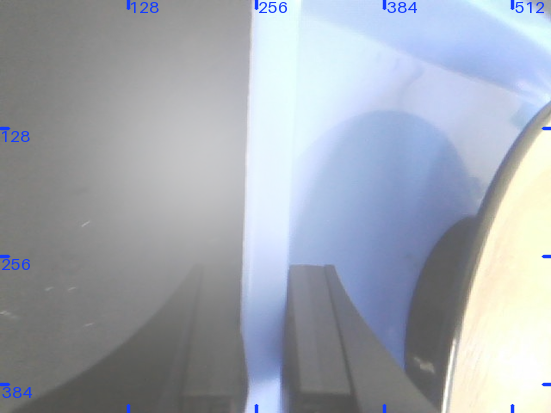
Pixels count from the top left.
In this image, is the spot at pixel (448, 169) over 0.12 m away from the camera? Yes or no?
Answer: Yes
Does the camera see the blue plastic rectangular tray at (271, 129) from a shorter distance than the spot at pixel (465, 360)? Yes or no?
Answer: Yes
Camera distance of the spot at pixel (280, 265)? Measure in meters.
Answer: Approx. 0.104 m
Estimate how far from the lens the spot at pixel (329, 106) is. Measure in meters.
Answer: Approx. 0.168 m
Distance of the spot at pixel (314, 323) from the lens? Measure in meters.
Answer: Approx. 0.086 m
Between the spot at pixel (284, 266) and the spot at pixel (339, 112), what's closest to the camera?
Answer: The spot at pixel (284, 266)
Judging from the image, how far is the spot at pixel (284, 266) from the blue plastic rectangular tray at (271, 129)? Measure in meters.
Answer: Approx. 0.035 m
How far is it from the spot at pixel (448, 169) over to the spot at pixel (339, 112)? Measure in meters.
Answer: Approx. 0.066 m
